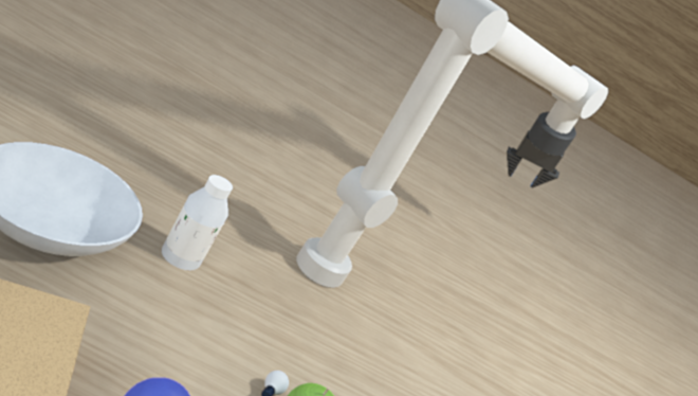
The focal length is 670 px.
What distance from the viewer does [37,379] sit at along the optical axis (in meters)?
0.543

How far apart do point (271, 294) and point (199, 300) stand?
4.50 inches

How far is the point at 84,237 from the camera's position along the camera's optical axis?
2.558 ft

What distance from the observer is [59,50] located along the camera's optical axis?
114.8cm

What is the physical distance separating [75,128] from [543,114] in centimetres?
75.5

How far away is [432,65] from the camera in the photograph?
2.742 ft

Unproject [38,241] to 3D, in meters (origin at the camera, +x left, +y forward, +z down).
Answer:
(0.313, 0.682, 0.044)

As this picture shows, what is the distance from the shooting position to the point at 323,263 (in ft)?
3.134

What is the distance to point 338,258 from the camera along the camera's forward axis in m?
0.969

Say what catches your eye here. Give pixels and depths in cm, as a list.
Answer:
- bottle (198, 225): 80.6 cm
- bulb (275, 384): 72.1 cm
- bowl (54, 199): 80.8 cm

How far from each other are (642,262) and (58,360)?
184.7cm

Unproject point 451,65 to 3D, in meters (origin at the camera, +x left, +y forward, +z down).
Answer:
(-0.125, 0.827, -0.163)

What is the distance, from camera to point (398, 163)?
897 millimetres

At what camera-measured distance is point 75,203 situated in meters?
0.819

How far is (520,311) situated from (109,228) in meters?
0.783
